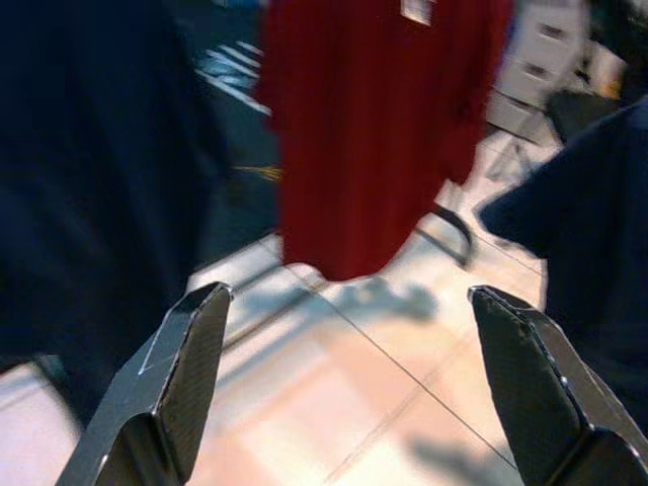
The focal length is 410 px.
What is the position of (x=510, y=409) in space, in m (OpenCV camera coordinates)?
(0.039, 0.036, 0.087)

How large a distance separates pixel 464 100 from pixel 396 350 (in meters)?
0.588

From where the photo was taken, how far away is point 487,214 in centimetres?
60.9

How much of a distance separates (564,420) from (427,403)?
0.944m

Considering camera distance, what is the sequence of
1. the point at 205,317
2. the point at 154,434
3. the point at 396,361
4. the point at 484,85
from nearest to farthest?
the point at 154,434
the point at 205,317
the point at 484,85
the point at 396,361

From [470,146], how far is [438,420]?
0.592m

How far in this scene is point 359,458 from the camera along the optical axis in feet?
2.808

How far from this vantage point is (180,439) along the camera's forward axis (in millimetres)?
72

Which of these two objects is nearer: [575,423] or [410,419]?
[575,423]

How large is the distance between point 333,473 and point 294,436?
0.109 meters

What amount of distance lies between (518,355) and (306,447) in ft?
2.911

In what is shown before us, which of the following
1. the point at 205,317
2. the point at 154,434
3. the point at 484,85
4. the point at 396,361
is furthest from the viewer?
the point at 396,361

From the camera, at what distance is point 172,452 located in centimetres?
7.0

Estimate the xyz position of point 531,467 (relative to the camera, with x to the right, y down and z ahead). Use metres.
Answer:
(0.039, 0.043, 0.078)

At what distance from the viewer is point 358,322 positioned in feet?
3.489

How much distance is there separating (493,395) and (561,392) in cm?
2.6

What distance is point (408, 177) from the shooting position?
2.690ft

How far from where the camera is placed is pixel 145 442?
0.066 meters

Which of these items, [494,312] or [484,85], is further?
[484,85]

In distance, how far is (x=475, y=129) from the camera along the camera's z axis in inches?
30.44

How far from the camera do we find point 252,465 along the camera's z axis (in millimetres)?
836

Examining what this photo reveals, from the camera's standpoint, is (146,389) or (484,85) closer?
(146,389)

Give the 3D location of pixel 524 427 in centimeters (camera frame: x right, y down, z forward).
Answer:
(3.9, 3.7, 8.1)
